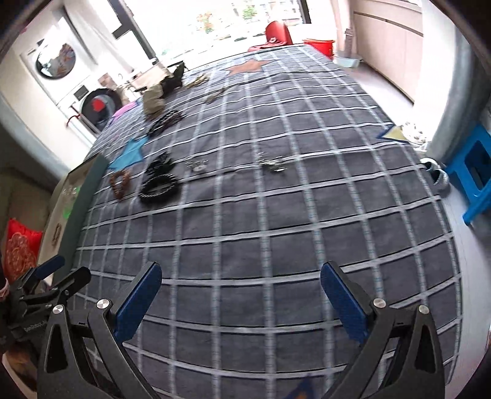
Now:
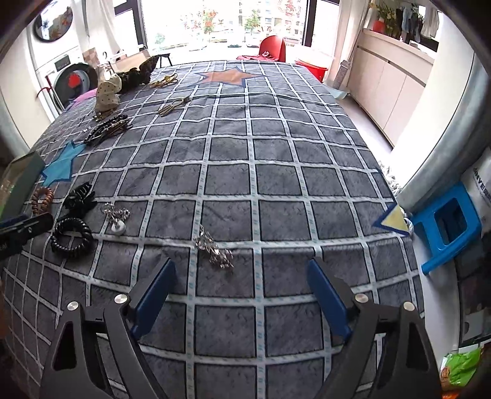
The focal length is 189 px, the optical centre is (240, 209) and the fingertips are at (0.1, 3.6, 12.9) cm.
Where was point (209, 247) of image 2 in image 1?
[267, 163]
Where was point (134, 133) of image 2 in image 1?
[190, 118]
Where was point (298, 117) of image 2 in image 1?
[309, 83]
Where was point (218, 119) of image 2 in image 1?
[253, 96]
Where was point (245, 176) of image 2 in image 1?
[281, 124]
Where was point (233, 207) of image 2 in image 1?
[277, 140]
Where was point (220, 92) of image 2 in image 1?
[247, 79]
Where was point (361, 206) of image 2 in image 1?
[365, 128]
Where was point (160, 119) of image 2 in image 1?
[208, 105]
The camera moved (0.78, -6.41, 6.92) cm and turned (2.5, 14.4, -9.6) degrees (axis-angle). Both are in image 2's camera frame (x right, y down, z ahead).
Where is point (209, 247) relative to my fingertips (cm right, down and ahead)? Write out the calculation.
Same point in image 1: (267, 163)
Lens distortion: small
Corrected for the turn = (267, 163) rotated by (-2.5, -14.4, 9.6) degrees = (226, 173)
Parallax in y = 173 - 247 = -74 px
Pixels from centre = 173 - 209 = -36 px
Depth = (focal length * move down - pixels from centre * move ahead) / parallax = (189 * (-6.41) - (-36) * 6.92) / (-74) = (-1211.49 - (-249.12)) / (-74) = -962.37 / (-74) = 13.0 cm
Right of the camera = (x - centre x) * depth / focal length = (209 - 240) * 13.0 / 189 = -2.1 cm
Down from the camera = (y - centre y) * depth / focal length = (247 - 209) * 13.0 / 189 = 2.6 cm
Offset = (right, down, depth) - fingertips = (-2.1, 2.6, 13.0) - (0.1, 3.6, 12.9) = (-2.2, -1.0, 0.1) cm
Between the fingers? maybe
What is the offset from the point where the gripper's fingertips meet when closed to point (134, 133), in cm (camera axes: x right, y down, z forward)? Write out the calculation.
Same point in image 1: (190, 118)
Lens distortion: noticeable, but triangulation still works here
Corrected for the turn = (190, 118) rotated by (-2.5, -14.4, 9.6) degrees = (154, 108)
Parallax in y = 108 - 133 = -25 px
Pixels from centre = 108 - 209 = -101 px
Depth = (focal length * move down - pixels from centre * move ahead) / parallax = (189 * (-6.41) - (-101) * 6.92) / (-25) = (-1211.49 - (-698.92)) / (-25) = -512.57 / (-25) = 20.5 cm
Right of the camera ≈ -13.9 cm
Down from the camera ≈ -10.0 cm
Offset = (right, down, depth) - fingertips = (-13.9, -10.0, 20.5) - (0.1, 3.6, 12.9) = (-14.0, -13.6, 7.6) cm
Between the fingers? no
